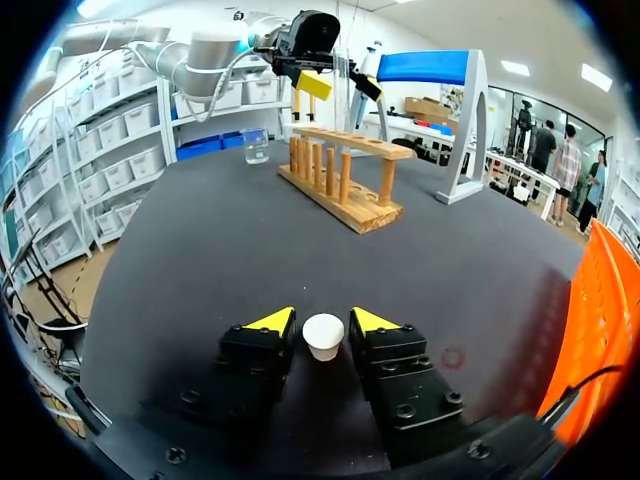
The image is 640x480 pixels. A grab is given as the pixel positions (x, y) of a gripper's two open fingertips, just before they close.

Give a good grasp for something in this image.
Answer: [[287, 347], [361, 346]]

